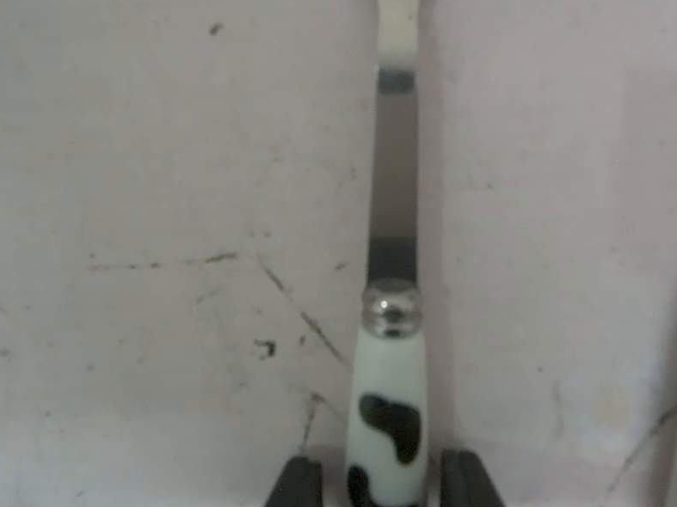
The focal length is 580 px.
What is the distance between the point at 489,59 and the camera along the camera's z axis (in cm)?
7.8

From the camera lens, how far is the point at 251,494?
0.11 m

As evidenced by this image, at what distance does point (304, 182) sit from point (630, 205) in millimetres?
49

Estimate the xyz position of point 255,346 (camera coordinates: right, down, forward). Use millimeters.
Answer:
(-13, 13, 97)

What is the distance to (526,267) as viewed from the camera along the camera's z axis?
88 mm

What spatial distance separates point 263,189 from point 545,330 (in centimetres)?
4.9

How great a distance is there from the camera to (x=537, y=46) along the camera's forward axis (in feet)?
0.25

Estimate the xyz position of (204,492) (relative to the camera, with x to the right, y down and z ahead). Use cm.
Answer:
(-2.2, 3.7, 10.7)

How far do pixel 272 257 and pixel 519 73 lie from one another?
45mm

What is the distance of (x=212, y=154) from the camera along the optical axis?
8.7 cm

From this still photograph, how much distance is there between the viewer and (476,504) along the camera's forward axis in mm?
85

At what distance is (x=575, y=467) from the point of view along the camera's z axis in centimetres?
10.0

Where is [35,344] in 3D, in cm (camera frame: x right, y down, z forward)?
(-4.8, 1.3, 10.0)

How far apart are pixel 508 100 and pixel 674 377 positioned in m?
0.05

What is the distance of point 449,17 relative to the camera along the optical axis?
0.08 m

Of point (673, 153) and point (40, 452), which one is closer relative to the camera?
point (673, 153)

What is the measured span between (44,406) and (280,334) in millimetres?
41

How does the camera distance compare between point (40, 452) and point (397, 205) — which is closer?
point (397, 205)

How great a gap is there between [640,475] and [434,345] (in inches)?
1.62

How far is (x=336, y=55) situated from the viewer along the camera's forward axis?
0.264ft

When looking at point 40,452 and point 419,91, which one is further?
point 40,452
